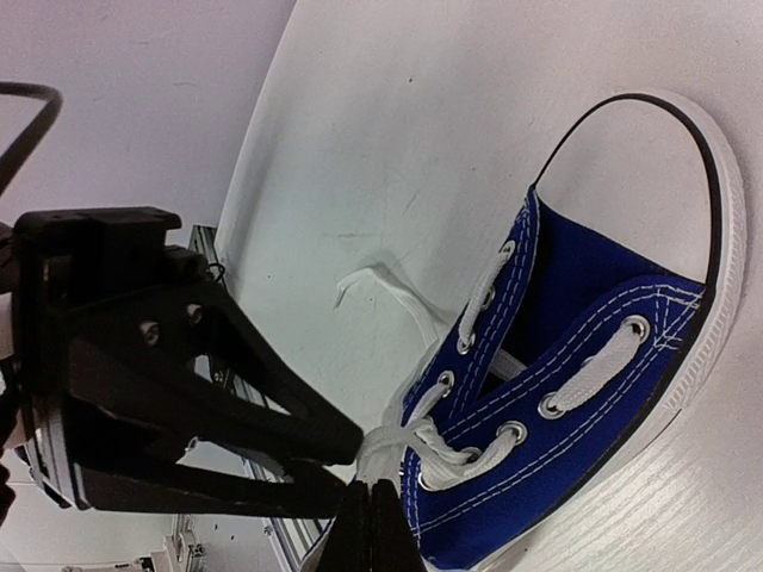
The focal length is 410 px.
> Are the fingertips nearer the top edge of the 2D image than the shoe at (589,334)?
no
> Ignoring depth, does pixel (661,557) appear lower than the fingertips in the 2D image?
yes
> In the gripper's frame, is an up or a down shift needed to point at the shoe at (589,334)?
up
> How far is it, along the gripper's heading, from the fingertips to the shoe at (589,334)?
~1.1 in
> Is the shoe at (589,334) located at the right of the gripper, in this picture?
yes
